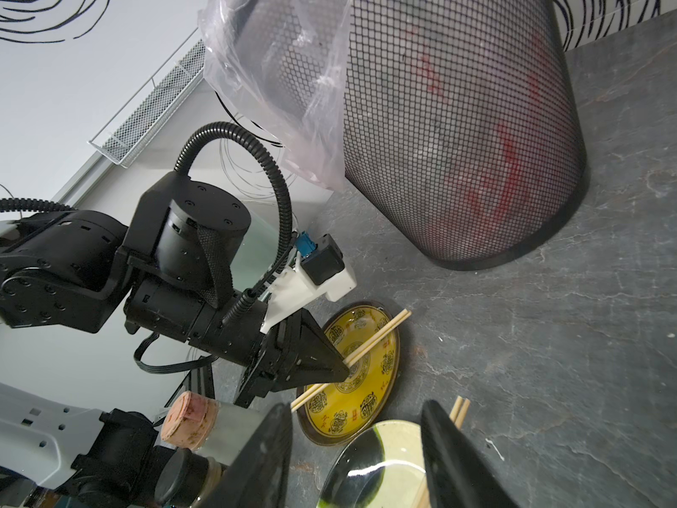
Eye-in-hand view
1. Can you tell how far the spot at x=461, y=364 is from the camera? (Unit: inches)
9.3 inches
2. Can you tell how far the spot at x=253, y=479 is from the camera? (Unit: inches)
2.6 inches
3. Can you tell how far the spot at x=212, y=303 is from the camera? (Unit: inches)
9.1 inches
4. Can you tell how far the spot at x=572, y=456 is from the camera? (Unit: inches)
6.2 inches
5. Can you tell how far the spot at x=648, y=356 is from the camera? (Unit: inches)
6.2 inches
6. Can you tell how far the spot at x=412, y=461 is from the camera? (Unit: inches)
8.4 inches
